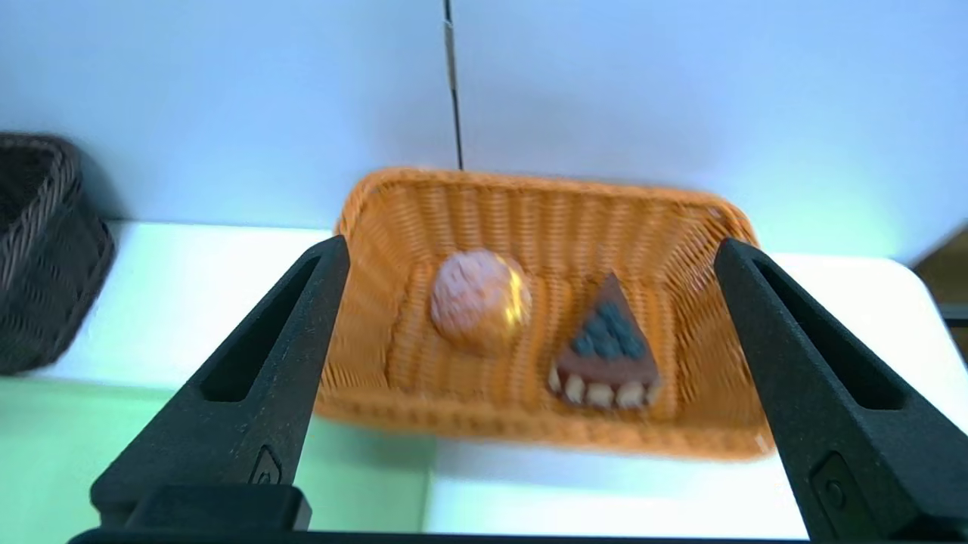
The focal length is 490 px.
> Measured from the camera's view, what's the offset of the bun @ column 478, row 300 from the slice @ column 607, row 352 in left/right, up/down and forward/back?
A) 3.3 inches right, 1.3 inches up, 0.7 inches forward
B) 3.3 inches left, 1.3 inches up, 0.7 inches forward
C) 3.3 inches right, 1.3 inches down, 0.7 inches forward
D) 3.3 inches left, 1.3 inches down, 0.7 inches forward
B) 3.3 inches left, 1.3 inches up, 0.7 inches forward
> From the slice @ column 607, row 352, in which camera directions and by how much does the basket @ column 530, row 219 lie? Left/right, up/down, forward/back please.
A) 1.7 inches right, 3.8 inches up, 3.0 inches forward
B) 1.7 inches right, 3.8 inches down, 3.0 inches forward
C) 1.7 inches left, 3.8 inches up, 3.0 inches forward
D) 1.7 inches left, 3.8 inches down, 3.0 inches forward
C) 1.7 inches left, 3.8 inches up, 3.0 inches forward
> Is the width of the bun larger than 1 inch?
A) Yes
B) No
A) Yes
